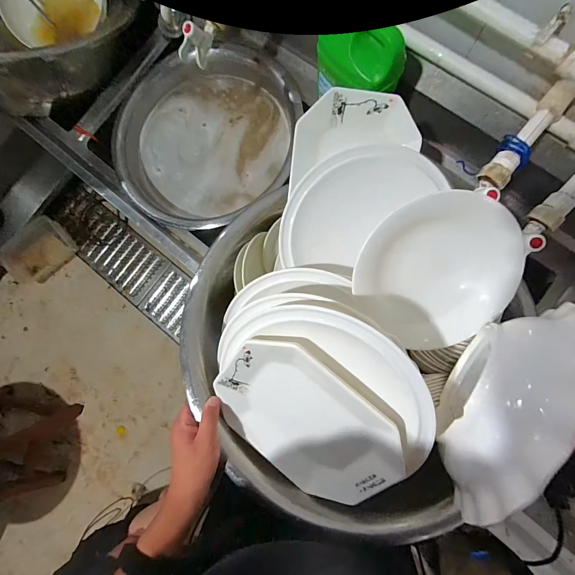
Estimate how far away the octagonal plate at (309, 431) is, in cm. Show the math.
Edges: (238, 350), (395, 484)
True span ≈ 28.9 cm
Apparent span = √((395 - 238)² + (484 - 350)²) = 206 px
Focal length ≈ 300 px
Depth = focal length · true span / apparent span = 300 · 28.9 / 206 = 42.1 cm
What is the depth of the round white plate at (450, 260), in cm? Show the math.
Edges: (353, 270), (523, 270)
True span ≈ 24.6 cm
Apparent span = 523 - 353 = 170 px
Depth = focal length · true span / apparent span = 300 · 24.6 / 170 = 43.4 cm
